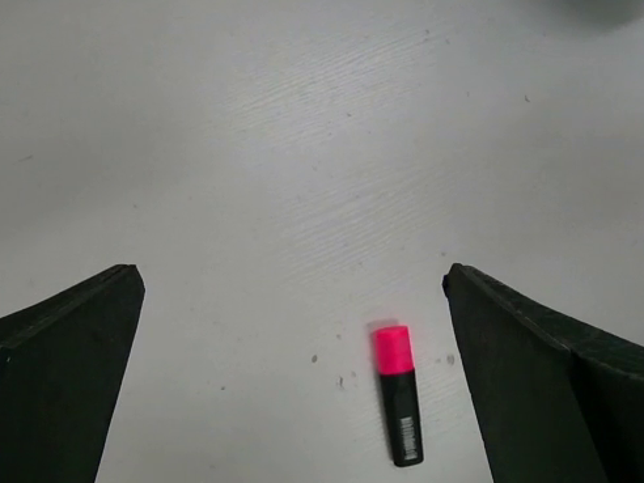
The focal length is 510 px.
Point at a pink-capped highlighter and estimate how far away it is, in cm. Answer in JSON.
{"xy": [393, 350], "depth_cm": 38.0}
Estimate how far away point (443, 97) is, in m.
0.409
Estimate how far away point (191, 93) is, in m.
0.378
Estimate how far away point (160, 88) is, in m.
0.374
